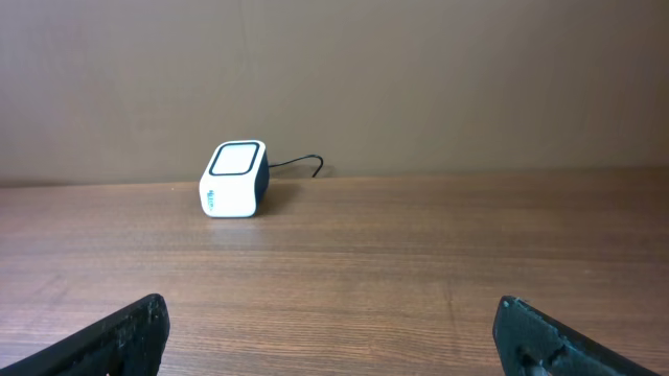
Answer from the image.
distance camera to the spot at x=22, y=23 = 585 mm
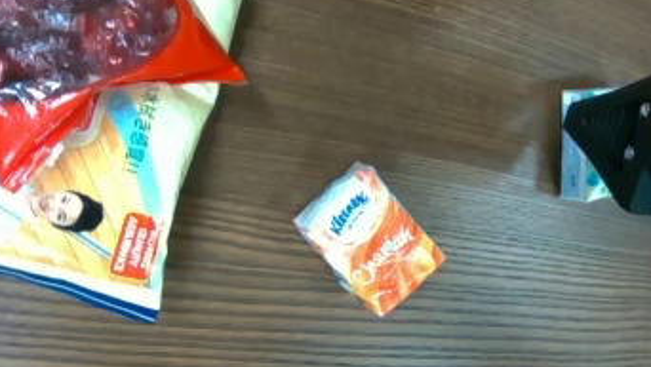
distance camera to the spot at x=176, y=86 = 291 mm
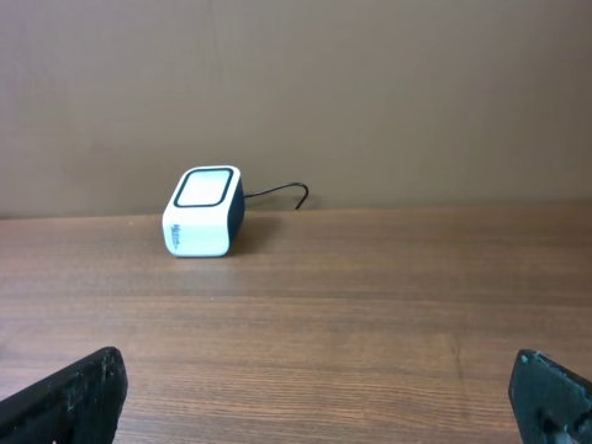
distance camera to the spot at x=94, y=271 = 534 mm
